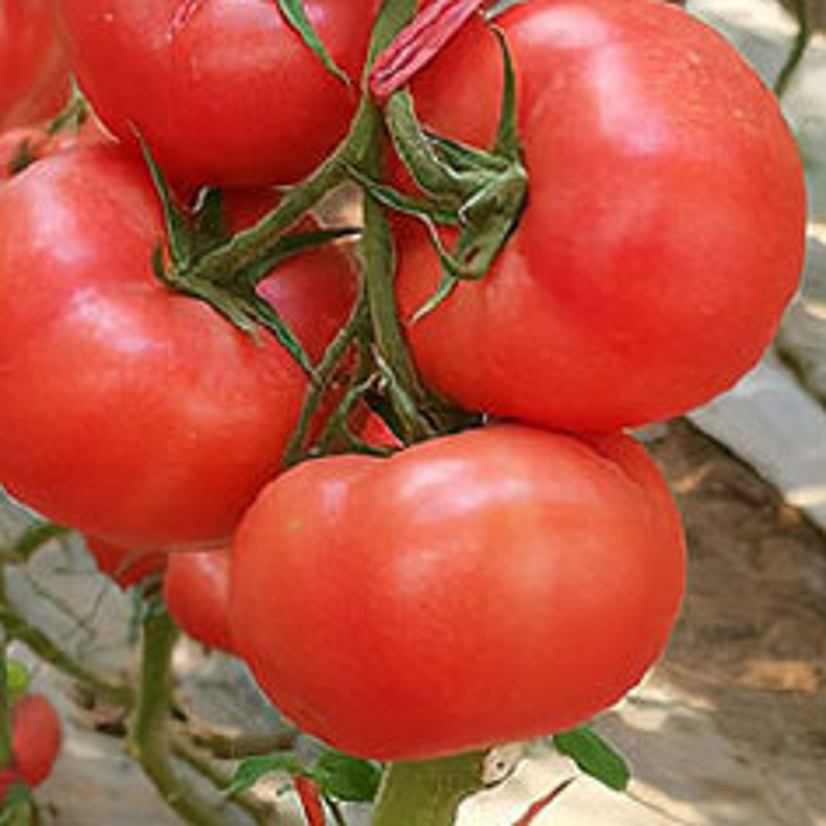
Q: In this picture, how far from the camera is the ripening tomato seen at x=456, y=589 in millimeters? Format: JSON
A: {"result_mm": 574}
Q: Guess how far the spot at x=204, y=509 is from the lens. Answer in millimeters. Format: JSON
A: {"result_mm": 630}
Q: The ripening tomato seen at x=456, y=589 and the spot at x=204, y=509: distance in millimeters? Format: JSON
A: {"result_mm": 70}
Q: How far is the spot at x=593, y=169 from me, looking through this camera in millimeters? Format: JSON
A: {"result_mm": 572}
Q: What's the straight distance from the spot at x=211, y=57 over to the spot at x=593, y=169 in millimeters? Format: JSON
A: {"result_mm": 72}
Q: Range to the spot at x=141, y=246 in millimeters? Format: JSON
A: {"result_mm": 631}
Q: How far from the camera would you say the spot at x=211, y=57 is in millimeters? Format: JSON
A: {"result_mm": 601}
